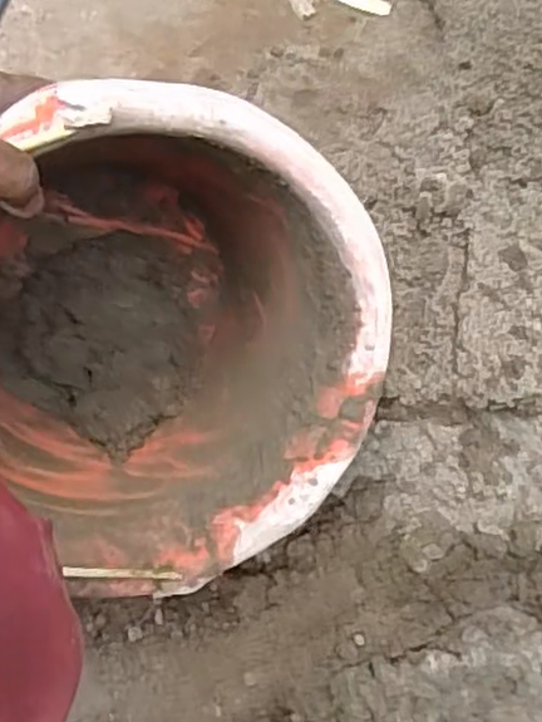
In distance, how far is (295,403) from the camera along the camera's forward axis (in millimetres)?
530

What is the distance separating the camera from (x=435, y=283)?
563 mm

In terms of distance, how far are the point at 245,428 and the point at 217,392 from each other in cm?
5.5

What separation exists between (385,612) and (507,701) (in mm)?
85

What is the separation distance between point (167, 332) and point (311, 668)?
25.8 cm

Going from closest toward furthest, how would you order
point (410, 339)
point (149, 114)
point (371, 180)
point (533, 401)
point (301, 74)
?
point (149, 114)
point (533, 401)
point (410, 339)
point (371, 180)
point (301, 74)

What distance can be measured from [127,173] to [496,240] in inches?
10.32

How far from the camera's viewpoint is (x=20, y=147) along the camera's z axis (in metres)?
0.39

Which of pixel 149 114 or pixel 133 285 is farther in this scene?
pixel 133 285

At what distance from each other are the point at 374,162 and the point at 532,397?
227 mm

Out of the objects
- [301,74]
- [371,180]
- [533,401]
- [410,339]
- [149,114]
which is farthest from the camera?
[301,74]

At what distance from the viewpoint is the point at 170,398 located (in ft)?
2.01

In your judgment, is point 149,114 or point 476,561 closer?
point 149,114

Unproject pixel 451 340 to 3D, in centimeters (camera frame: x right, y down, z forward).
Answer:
(11.9, -1.3, 54.1)

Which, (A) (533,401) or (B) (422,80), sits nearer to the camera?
(A) (533,401)

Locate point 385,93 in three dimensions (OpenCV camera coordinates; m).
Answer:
(0.097, -0.227, 0.691)

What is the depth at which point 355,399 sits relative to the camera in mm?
490

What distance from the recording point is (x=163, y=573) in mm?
482

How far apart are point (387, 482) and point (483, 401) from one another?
10.3 cm

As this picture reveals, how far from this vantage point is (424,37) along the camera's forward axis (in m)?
0.69

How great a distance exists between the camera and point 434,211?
1.863ft

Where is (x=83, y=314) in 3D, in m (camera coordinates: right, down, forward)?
(-0.138, -0.034, 0.596)

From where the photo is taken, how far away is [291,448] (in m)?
0.52
